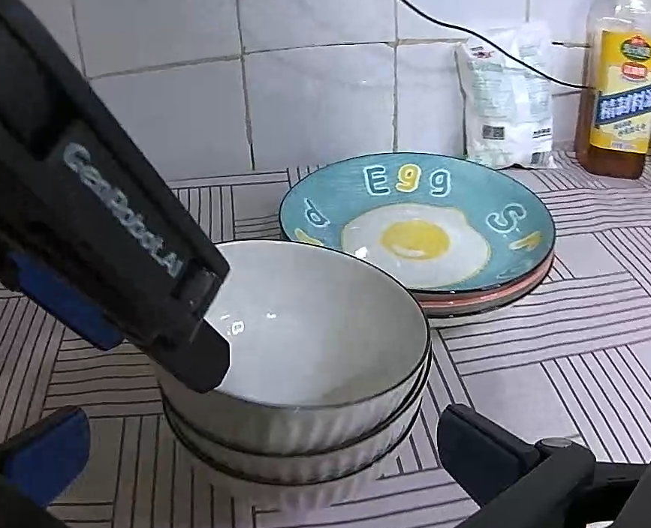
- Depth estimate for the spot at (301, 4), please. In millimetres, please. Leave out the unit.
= 439
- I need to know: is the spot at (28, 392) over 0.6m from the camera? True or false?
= False.
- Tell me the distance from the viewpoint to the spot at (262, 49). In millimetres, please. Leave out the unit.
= 456
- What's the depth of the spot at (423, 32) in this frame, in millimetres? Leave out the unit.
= 473
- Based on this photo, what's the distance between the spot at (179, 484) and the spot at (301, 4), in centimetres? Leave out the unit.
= 38.7
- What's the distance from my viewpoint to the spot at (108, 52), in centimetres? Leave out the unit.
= 42.6
